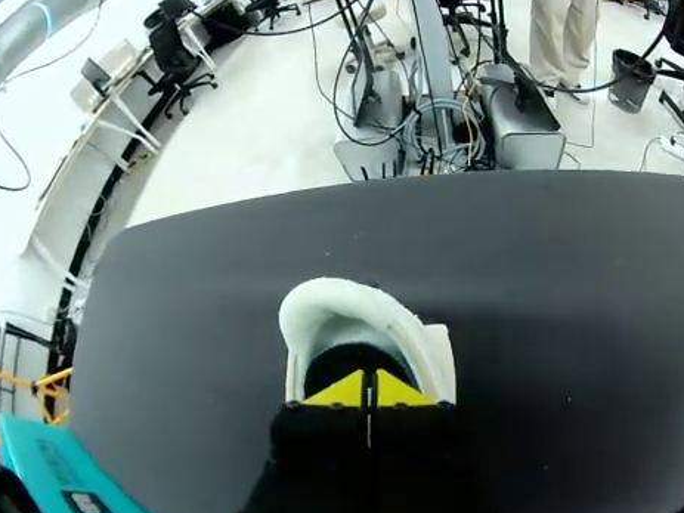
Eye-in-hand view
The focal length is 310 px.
The table at [596, 328] has a depth from the camera of 0.166 m.
The distance between the lens and the sneaker at [330, 312] is 0.137 m.
The depth of pixel [201, 498] is 0.210 m.
